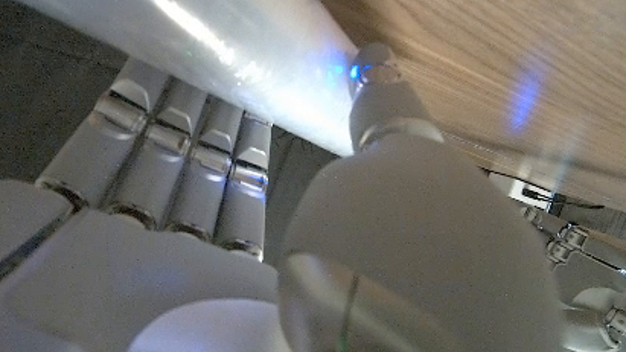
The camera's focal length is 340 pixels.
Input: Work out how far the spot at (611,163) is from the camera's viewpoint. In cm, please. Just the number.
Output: 40.1
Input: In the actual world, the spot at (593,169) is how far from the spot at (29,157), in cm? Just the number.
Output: 95.2
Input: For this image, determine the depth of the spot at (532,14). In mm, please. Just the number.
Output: 148
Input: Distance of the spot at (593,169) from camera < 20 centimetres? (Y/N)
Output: N.
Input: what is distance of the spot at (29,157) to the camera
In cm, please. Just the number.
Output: 63.1
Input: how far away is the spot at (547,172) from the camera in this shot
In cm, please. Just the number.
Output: 64.9
